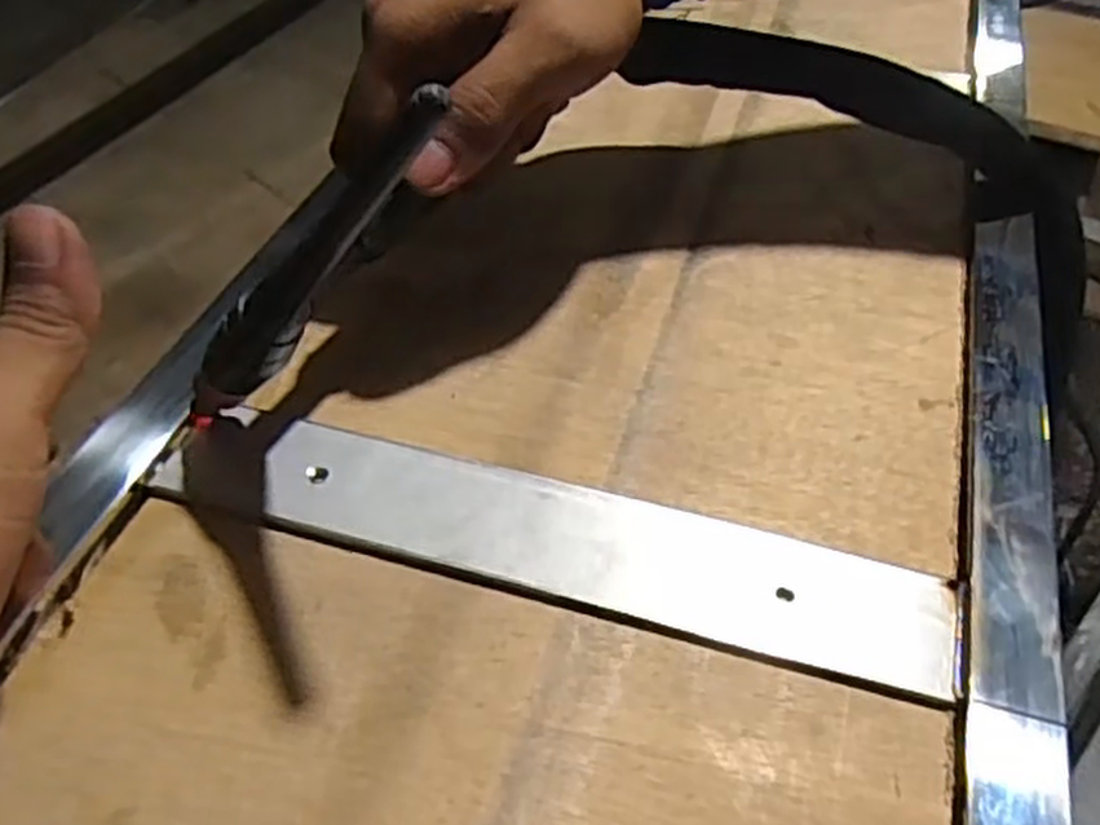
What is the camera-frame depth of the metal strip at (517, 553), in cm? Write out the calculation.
Edge pixels: (187, 438), (961, 648)
Physical span across the view ≈ 24.4 cm
Apparent span = √((961 - 187)² + (648 - 438)²) = 802 px
Focal length ≈ 970 px
Depth = focal length · physical span / apparent span = 970 · 24.4 / 802 = 29.5 cm
